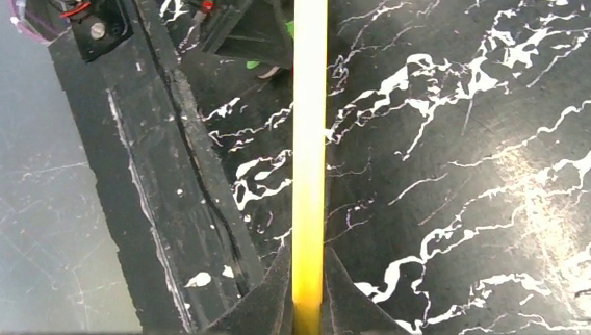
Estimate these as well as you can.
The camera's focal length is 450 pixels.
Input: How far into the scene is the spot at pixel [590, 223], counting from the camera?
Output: ~12.5 in.
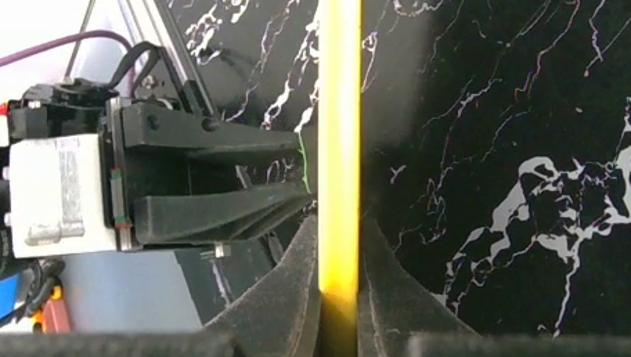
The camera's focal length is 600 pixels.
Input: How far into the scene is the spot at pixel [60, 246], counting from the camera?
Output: ~11.2 in.
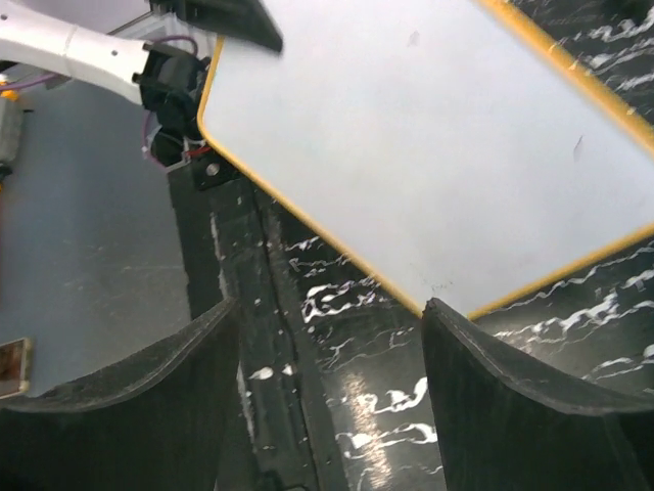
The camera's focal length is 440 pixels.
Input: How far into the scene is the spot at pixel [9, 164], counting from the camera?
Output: ~31.3 in.
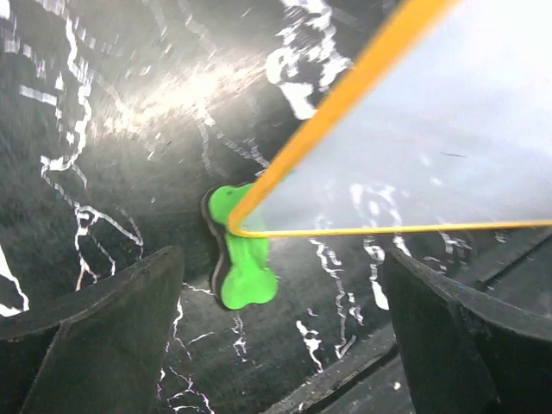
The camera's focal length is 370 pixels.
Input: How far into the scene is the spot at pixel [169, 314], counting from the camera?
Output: ~5.3 in.
